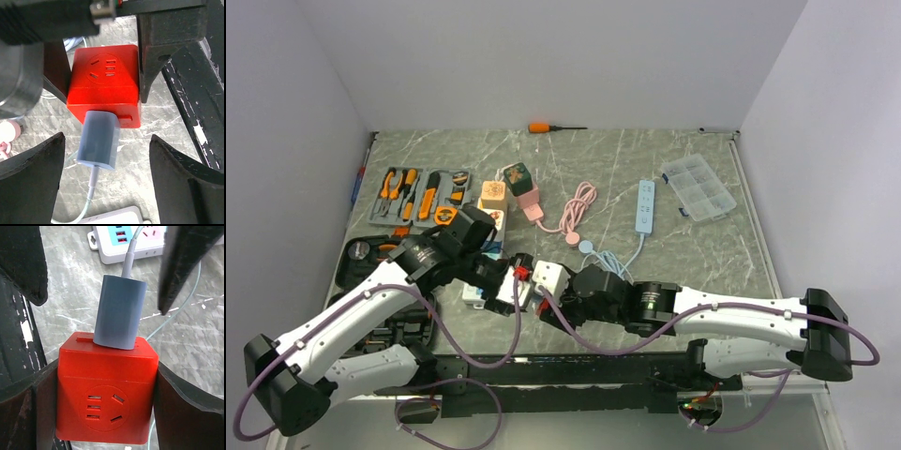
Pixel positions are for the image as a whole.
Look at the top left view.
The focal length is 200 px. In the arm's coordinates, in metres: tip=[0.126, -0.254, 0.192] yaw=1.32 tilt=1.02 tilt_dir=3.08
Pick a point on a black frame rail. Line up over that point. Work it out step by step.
Black frame rail: at (217, 121)
Going straight down, the gripper lands at: (111, 136)
Error right in the picture ≈ 0.109 m
Error up in the picture ≈ 0.022 m
Picture right, in the arm's axes = (cos(yaw), sin(yaw)) = (cos(1.32), sin(1.32)) = (0.248, 0.969)
Picture up, in the arm's axes = (-sin(yaw), cos(yaw)) = (-0.969, 0.248)
Move = error right · picture right + error up · picture up = 0.109 · (0.248, 0.969) + 0.022 · (-0.969, 0.248) = (0.006, 0.111) m
New position = tip + move = (0.126, -0.254) + (0.006, 0.111) = (0.132, -0.143) m
Distance to move = √(0.006² + 0.111²) = 0.111 m
Lined up to begin with (within 0.02 m)? 0.111 ≥ 0.02, so no
